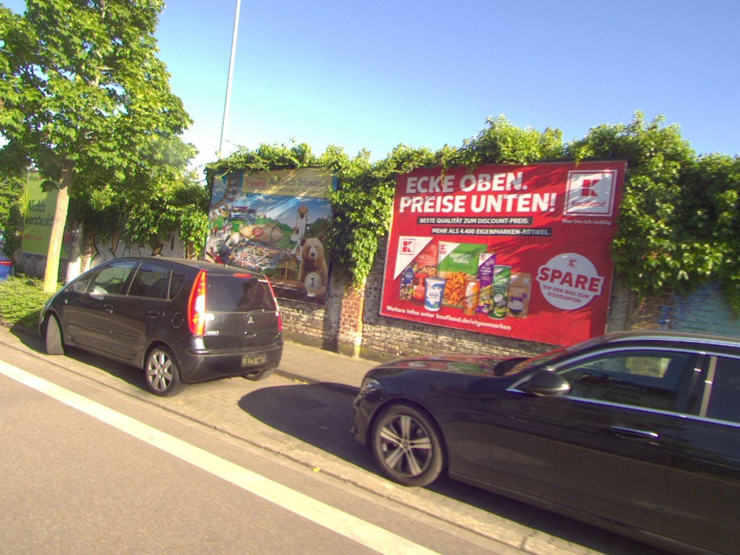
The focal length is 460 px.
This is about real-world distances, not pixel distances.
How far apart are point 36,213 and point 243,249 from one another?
979 centimetres

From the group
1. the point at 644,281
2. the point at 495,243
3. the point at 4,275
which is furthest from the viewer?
the point at 4,275

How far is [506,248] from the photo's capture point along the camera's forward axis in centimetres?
705

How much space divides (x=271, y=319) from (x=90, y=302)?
7.89 ft

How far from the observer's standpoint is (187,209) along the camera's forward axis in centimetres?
1075

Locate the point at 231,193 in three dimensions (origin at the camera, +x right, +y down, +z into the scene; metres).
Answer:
(-3.11, -1.81, 10.23)

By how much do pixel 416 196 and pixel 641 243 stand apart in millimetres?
3444

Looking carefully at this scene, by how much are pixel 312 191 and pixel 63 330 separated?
15.6 feet

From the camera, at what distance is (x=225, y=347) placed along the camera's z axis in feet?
16.9

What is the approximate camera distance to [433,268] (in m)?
7.63

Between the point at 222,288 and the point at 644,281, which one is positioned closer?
the point at 222,288

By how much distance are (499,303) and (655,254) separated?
214 cm

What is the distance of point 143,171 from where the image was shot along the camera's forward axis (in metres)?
10.6

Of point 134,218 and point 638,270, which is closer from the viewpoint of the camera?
point 638,270

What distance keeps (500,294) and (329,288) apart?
10.6 ft

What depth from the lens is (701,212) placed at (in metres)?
5.86

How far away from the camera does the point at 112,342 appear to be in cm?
564

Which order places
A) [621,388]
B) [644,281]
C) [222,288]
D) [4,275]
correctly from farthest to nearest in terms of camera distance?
1. [4,275]
2. [644,281]
3. [222,288]
4. [621,388]

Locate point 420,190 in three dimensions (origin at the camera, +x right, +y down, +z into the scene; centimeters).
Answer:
(85, -142, 781)

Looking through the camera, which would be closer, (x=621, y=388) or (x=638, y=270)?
(x=621, y=388)

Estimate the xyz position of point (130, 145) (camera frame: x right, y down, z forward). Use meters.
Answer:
(-4.32, -2.28, 8.28)

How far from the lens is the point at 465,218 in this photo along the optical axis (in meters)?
7.39

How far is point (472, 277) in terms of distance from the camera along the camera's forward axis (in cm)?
729
